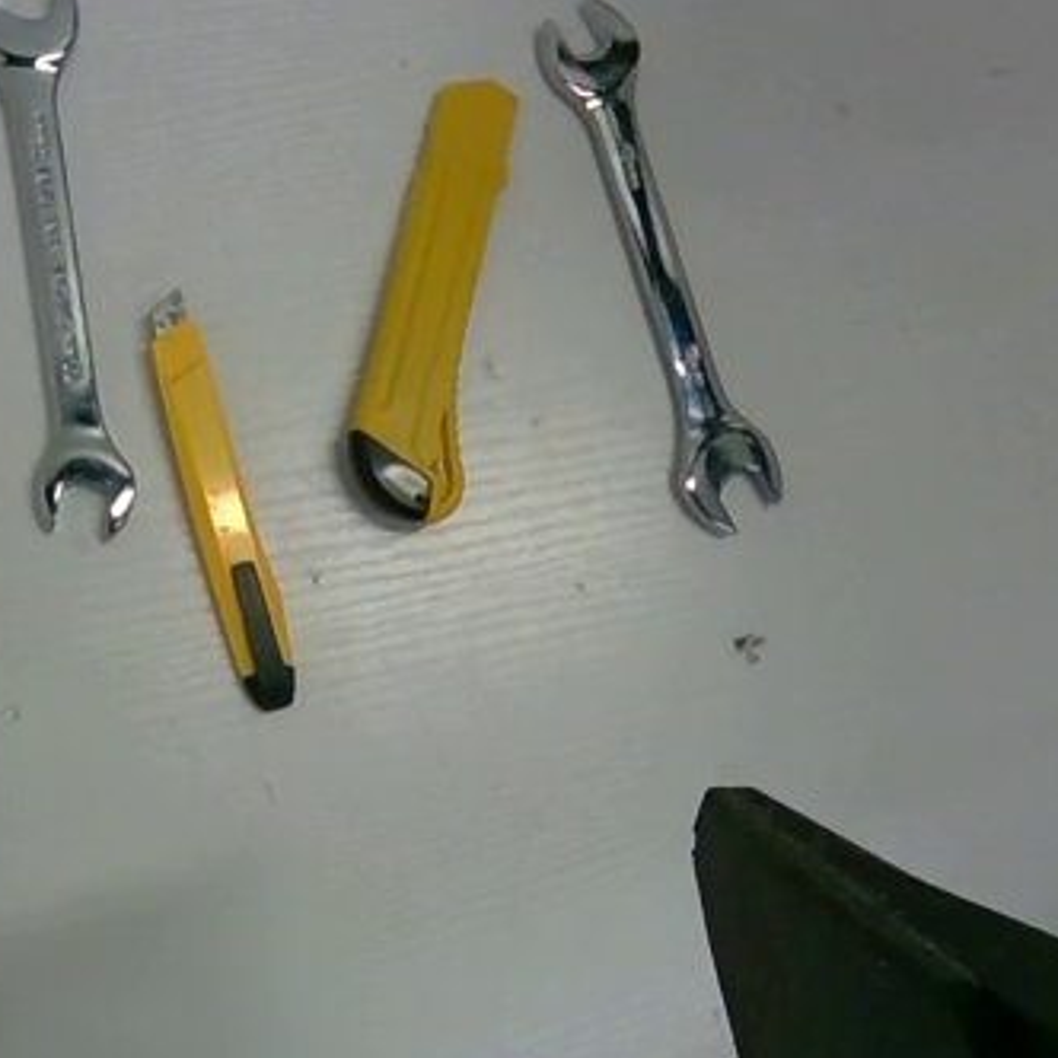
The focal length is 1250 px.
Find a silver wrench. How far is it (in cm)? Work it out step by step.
Pixel: (23, 52)
Edges: (18, 17), (75, 482)
Span in pixels = sqrt((75 - 18)^2 + (482 - 17)^2) = 468 px
Actual span ≈ 11.9 cm
Distance = focal length * actual span / span in pixels = 1250 * 11.9 / 468 = 31.8 cm
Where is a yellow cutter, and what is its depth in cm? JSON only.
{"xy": [399, 434], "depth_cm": 32.1}
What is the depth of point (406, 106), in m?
0.338
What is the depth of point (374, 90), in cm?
33.6
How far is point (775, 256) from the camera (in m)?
0.364
